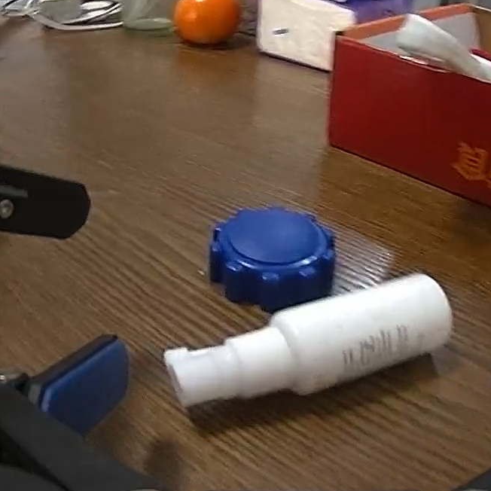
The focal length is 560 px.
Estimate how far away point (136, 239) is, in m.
0.249
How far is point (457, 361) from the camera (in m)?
0.202
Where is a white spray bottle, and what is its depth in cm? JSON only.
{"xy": [319, 351], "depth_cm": 17.1}
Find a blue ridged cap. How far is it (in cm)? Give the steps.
Position in the image: (272, 257)
Opposite edges: (208, 259), (336, 259)
Span in the image = 336 - 208 = 128 px
Actual span: about 5.1 cm
Depth = focal length * actual span / span in the image = 560 * 5.1 / 128 = 22.3 cm
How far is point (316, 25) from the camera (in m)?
0.460
